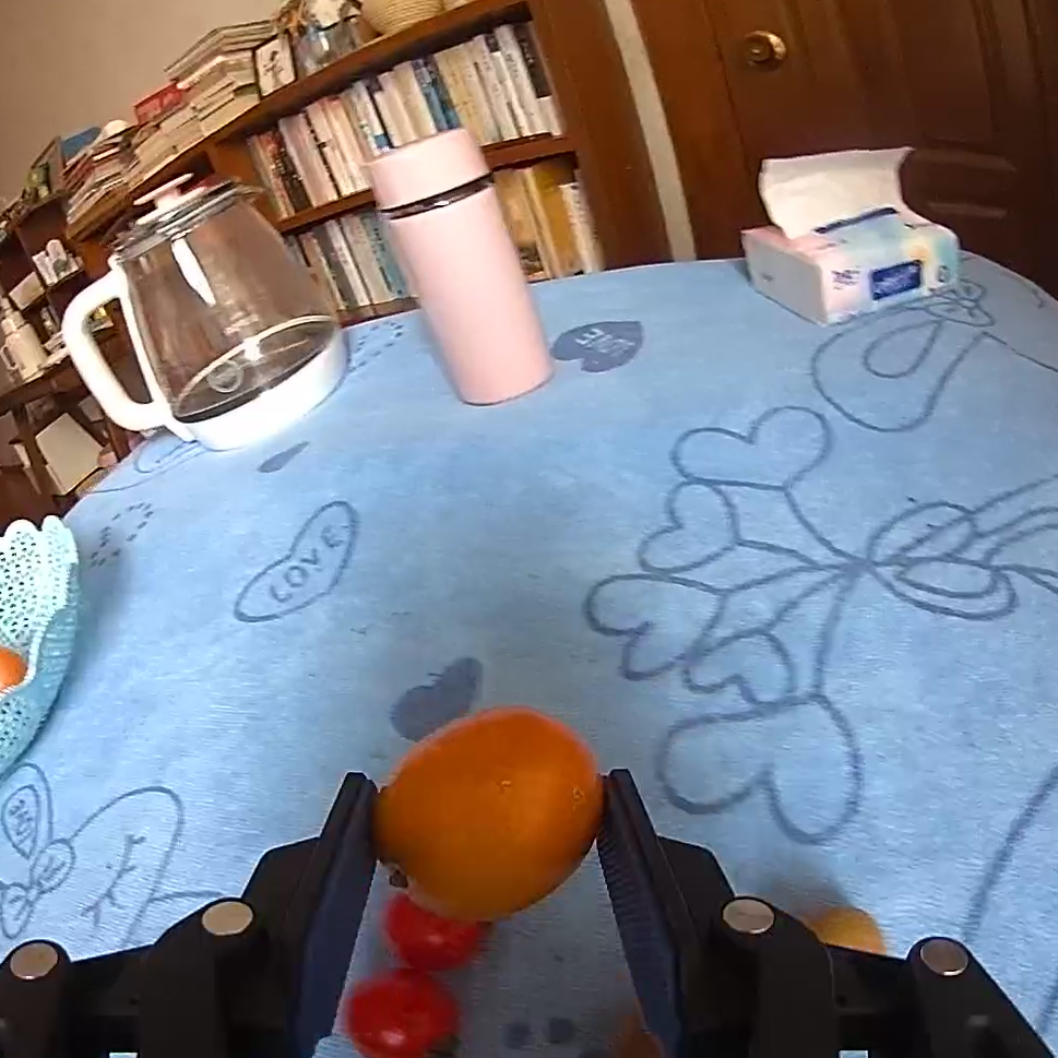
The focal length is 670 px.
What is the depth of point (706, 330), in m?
0.373
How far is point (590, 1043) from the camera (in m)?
0.138
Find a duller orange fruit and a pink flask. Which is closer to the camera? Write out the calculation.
Duller orange fruit: pixel (490, 811), depth: about 10.2 cm
Pink flask: pixel (436, 195), depth: about 29.9 cm
Depths: 10.2 < 29.9
Closer to the camera: duller orange fruit
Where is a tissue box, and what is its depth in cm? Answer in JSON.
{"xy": [860, 264], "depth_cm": 31.9}
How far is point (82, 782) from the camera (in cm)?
25.6
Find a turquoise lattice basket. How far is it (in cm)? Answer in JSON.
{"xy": [16, 590], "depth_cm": 35.8}
